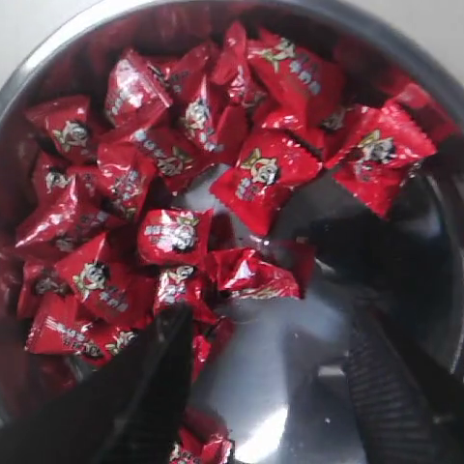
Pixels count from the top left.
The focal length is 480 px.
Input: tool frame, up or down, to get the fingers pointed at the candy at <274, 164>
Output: up
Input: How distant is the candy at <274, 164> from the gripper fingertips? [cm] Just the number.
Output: 8.6
